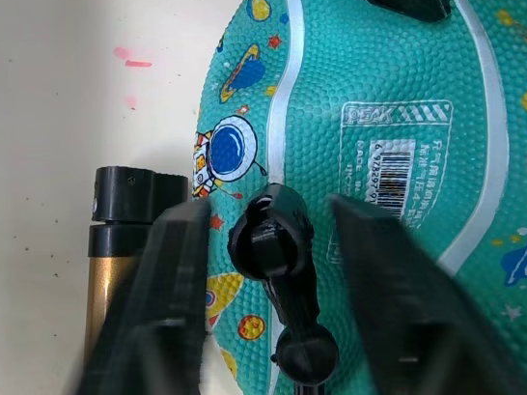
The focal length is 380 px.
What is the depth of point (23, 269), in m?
0.184
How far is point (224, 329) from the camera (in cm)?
12.9
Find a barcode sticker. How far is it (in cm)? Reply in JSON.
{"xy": [391, 156], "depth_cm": 11.4}
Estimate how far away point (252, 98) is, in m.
0.132
